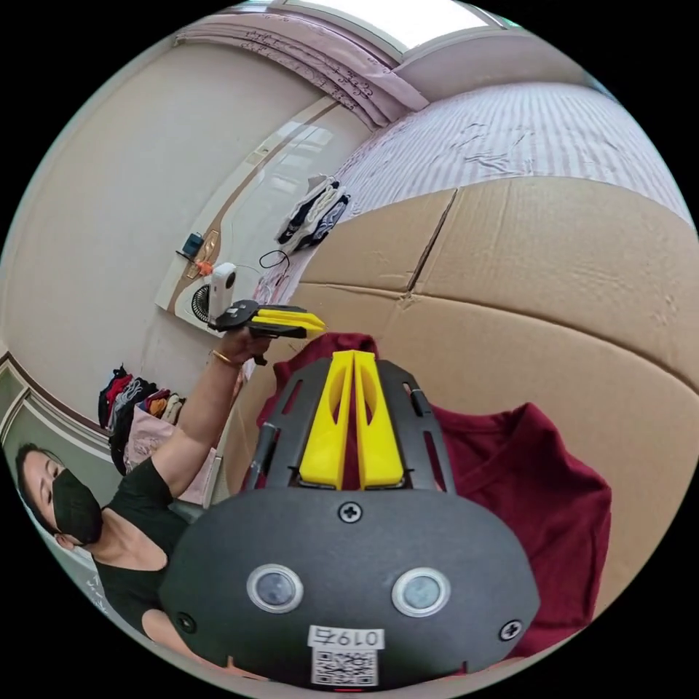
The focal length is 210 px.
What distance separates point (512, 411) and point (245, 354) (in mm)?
367

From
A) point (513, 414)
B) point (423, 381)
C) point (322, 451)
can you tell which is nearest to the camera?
point (322, 451)

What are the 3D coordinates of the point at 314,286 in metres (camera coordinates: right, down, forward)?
(-0.079, -0.168, 0.491)

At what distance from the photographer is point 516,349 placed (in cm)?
13.6

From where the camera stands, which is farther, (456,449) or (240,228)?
(240,228)

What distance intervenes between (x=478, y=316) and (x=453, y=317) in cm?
2.7

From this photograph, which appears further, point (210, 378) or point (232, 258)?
point (232, 258)

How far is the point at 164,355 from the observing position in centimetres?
93.3

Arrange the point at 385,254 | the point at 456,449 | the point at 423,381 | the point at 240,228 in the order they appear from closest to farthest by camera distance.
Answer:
the point at 456,449 < the point at 423,381 < the point at 385,254 < the point at 240,228

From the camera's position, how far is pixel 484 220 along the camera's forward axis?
19.2cm

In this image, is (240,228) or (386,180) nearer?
(386,180)

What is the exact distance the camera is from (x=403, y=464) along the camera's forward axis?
0.061 m

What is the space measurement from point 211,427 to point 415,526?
1.407 feet

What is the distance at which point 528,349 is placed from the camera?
127 mm

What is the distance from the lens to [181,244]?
77.8cm

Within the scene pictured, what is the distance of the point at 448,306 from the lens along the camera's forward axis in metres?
0.201

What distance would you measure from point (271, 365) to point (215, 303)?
9.75 inches

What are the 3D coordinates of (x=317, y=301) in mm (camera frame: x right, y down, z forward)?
(-64, -118, 443)

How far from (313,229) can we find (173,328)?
967 mm

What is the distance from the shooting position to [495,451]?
4.47 inches

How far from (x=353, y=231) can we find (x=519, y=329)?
1.466ft

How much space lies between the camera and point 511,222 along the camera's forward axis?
162 mm

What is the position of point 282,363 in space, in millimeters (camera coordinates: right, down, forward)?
(-137, 20, 424)
